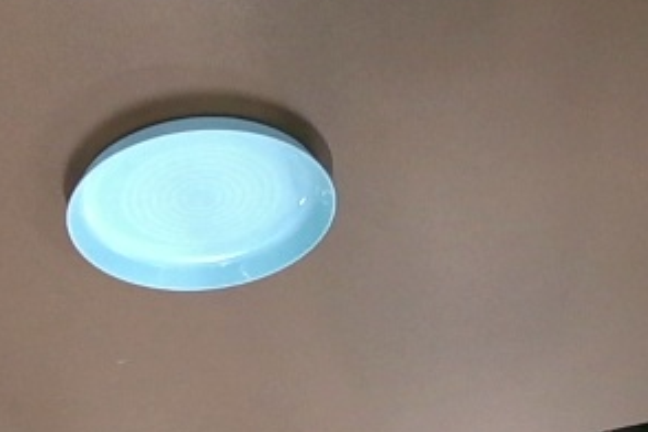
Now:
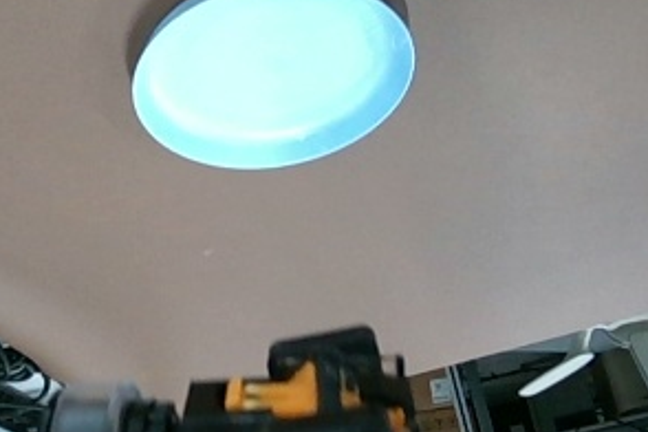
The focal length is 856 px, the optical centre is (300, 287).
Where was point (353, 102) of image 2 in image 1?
[275, 237]
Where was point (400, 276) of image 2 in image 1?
[306, 396]
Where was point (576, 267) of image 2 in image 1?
[473, 398]
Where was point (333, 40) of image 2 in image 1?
[262, 182]
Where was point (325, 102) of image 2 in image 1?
[249, 235]
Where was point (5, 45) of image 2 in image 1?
out of view
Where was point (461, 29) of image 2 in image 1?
[380, 182]
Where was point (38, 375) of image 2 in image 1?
out of view
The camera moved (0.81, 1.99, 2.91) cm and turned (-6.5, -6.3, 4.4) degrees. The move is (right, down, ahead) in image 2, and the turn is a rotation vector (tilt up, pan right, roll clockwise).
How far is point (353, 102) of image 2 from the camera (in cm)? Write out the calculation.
Match in image 1: (275, 237)
Lens distortion: small
Corrected for the turn = (275, 237) rotated by (6.5, 6.3, -4.4) degrees = (362, 137)
Shift in y = 137 - 102 = 35 px
Pixels from centre = 137 - 287 = -150 px
Depth = (focal length * move down - pixels from centre * move ahead) / shift = (856 * 1.99 - (-150) * 2.91) / 35 = (1703.44 - (-436.5)) / 35 = 2139.94 / 35 = 61.1 cm
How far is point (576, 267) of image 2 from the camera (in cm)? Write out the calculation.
Match in image 1: (473, 398)
Lens distortion: small
Corrected for the turn = (473, 398) rotated by (6.5, 6.3, -4.4) degrees = (576, 285)
Shift in y = 285 - 267 = 18 px
Pixels from centre = 285 - 287 = -2 px
Depth = (focal length * move down - pixels from centre * move ahead) / shift = (856 * 1.99 - (-2) * 2.91) / 18 = (1703.44 - (-5.82)) / 18 = 1709.26 / 18 = 95.0 cm
